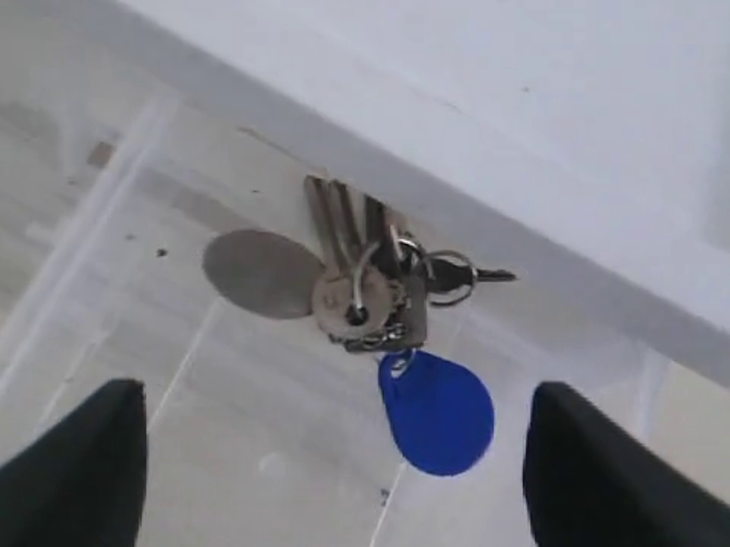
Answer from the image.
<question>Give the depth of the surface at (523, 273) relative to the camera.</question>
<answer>17.5 cm.</answer>
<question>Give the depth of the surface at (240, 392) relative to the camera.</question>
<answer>35.2 cm.</answer>
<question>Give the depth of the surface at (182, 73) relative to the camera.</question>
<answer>16.3 cm.</answer>
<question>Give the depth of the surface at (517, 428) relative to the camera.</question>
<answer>38.7 cm.</answer>
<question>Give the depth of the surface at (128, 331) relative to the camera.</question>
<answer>35.0 cm.</answer>
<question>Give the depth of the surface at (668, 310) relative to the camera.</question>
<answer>16.8 cm.</answer>
